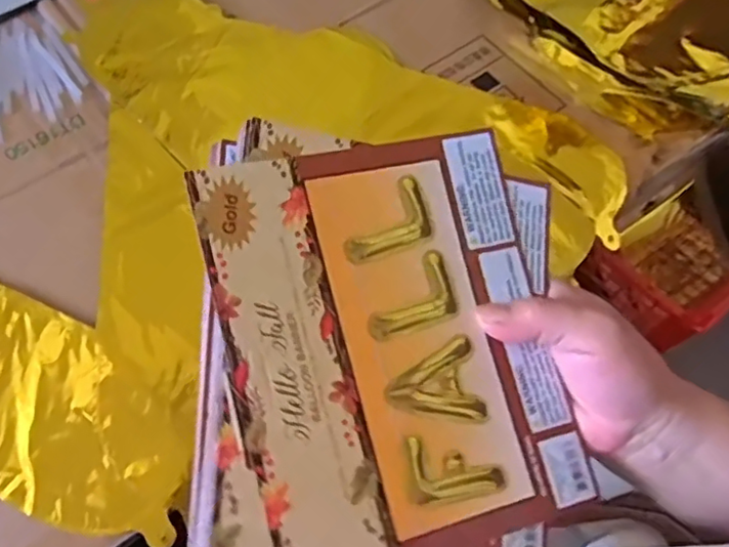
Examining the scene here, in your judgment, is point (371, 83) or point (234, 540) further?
point (371, 83)

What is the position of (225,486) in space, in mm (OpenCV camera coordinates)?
(-58, 89, 247)

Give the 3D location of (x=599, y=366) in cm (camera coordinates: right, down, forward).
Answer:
(10.4, 4.3, 30.6)

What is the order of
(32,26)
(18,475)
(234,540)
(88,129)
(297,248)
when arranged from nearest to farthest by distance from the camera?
(234,540) < (297,248) < (18,475) < (88,129) < (32,26)

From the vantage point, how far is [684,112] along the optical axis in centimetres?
50.8

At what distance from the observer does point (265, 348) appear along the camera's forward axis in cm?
26.6

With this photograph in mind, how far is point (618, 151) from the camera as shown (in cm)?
50.4

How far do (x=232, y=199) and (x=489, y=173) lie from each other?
0.138 metres

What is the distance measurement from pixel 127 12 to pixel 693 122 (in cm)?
44.3

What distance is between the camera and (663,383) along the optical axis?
32.5 centimetres

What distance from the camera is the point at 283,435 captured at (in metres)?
0.261

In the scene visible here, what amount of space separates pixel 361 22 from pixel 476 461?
0.380 meters

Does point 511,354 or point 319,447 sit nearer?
point 319,447

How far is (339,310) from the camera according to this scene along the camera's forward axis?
0.938 ft

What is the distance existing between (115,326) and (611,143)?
0.381 metres

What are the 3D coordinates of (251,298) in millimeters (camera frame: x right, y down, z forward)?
(-51, 11, 268)

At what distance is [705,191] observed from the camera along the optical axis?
906 millimetres

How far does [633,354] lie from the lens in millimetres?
310

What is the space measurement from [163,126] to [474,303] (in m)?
0.269

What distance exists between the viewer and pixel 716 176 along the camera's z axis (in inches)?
35.59

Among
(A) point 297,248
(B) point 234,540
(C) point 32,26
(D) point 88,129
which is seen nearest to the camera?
(B) point 234,540

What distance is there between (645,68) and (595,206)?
0.136 meters

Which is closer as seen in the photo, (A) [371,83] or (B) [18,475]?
(B) [18,475]
